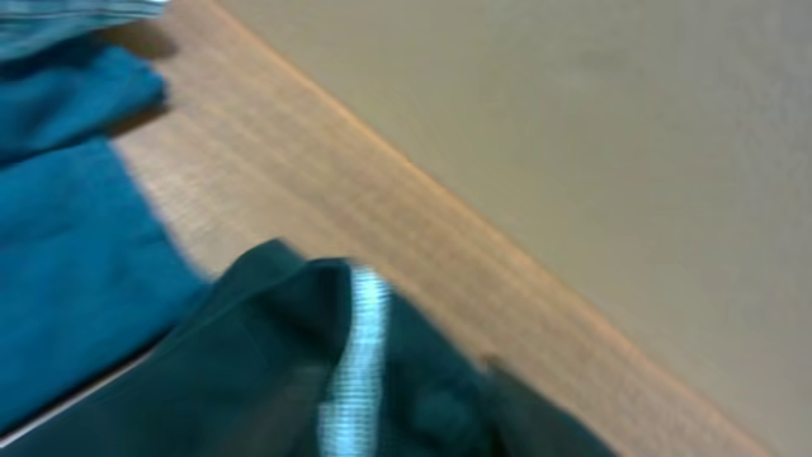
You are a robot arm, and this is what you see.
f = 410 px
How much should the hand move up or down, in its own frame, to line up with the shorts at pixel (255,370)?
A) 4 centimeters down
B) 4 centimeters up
A) 4 centimeters down
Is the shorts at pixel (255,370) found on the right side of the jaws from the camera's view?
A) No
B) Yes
A) No
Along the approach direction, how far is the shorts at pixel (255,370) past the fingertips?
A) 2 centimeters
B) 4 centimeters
B) 4 centimeters
